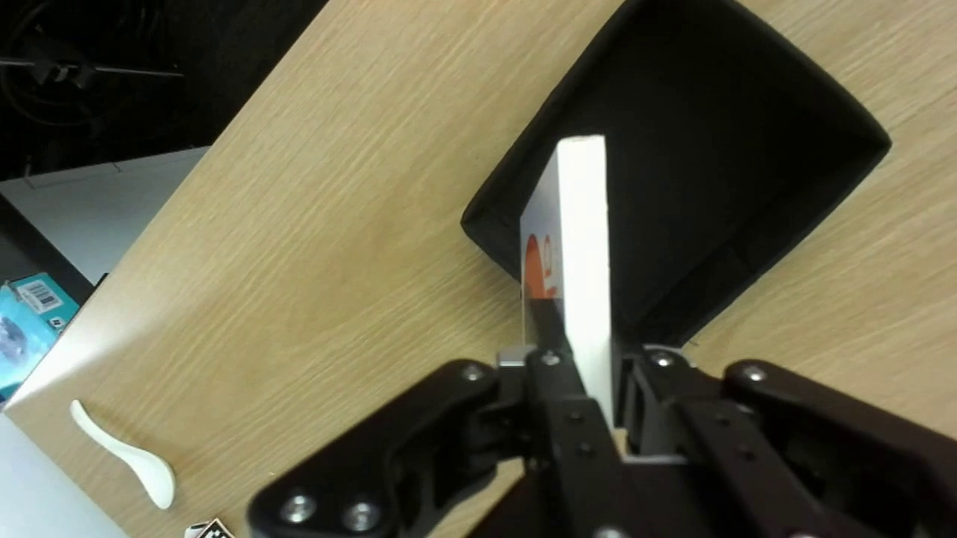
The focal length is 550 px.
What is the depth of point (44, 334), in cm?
66.7
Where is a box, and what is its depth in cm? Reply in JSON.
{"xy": [745, 143], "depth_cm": 32.1}
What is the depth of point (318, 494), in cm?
8.6
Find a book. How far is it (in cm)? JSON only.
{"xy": [566, 270], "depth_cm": 15.1}
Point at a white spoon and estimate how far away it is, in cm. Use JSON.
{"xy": [154, 473], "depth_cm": 52.8}
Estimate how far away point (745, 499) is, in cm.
7.7
